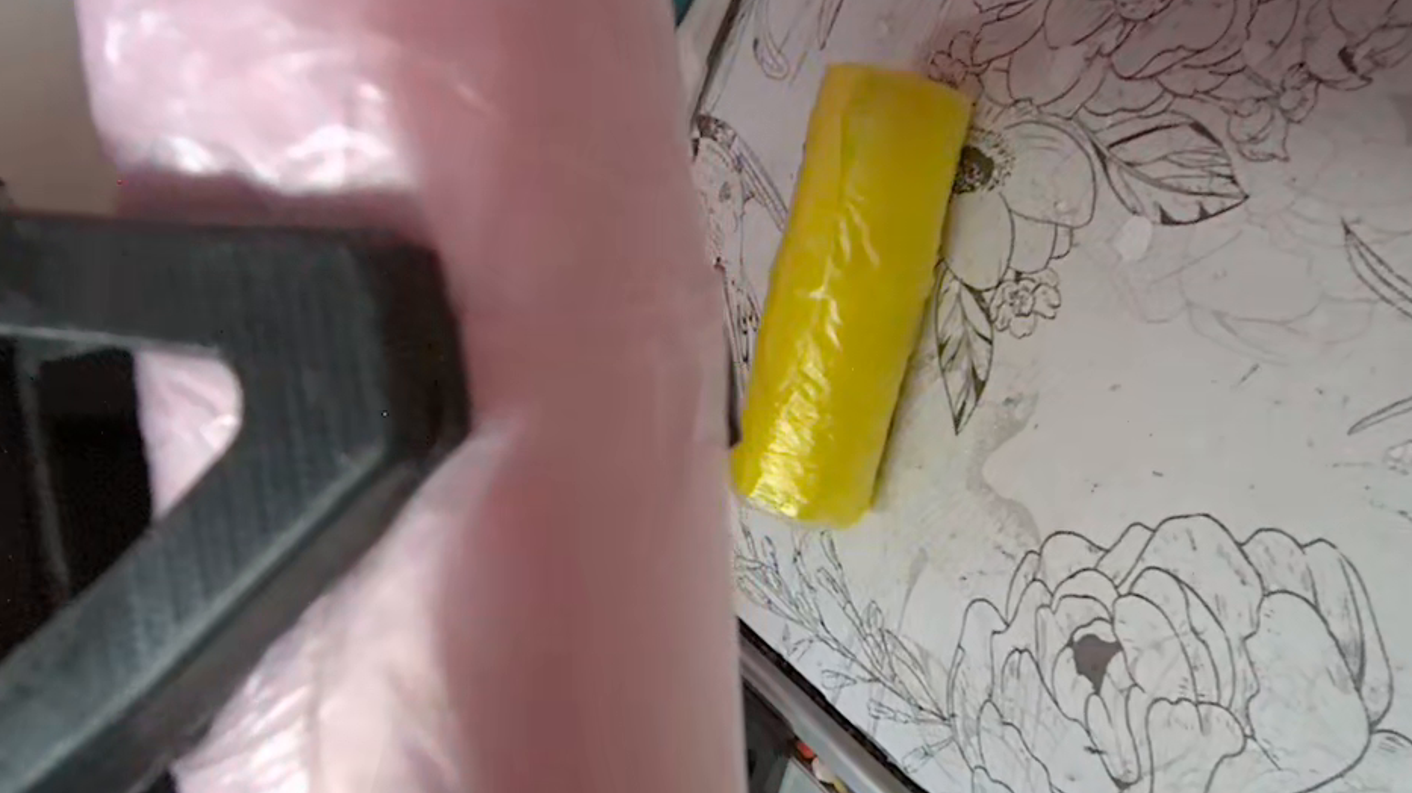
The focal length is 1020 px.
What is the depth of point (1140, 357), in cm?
29.4
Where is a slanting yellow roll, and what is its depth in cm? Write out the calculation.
Pixel: (849, 264)
Endpoints: (772, 277), (923, 313)
Size in the image = √((923 − 772)² + (313 − 277)²) = 155 px
Real size ≈ 5.1 cm
Distance = focal length × real size / size in the image = 1020 × 5.1 / 155 = 33.6 cm
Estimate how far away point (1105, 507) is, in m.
0.302
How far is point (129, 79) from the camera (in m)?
0.086
